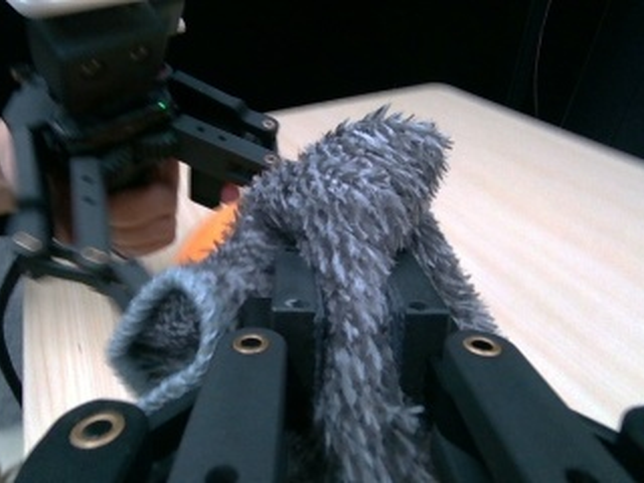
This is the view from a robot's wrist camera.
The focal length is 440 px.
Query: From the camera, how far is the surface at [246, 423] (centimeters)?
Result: 5.3
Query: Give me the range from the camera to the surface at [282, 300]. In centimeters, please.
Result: 7.4
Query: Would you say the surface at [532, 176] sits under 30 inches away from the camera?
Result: Yes.
